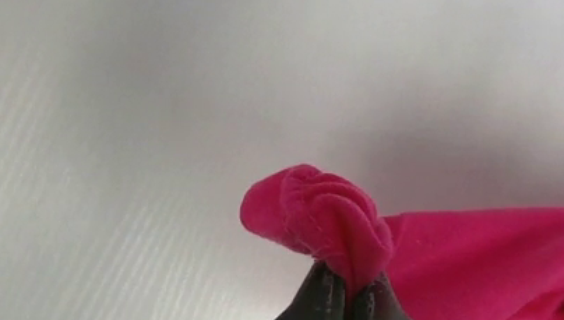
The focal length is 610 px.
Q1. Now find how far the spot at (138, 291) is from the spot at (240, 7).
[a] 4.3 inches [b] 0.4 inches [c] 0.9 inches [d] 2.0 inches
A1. [a] 4.3 inches

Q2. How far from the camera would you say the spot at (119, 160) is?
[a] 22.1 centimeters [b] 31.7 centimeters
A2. [a] 22.1 centimeters

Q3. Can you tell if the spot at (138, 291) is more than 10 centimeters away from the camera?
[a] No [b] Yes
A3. [b] Yes

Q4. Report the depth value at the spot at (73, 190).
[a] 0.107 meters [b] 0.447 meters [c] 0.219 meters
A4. [c] 0.219 meters

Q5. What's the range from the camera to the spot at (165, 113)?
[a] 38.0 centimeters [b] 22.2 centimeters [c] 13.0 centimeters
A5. [b] 22.2 centimeters

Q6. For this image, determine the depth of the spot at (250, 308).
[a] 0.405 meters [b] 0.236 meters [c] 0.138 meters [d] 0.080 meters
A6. [b] 0.236 meters

